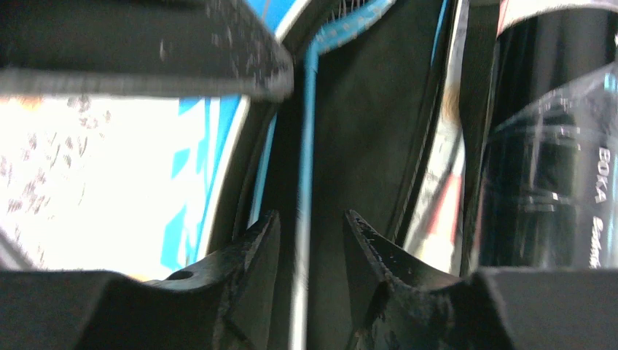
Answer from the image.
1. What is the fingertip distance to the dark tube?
12.3 centimeters
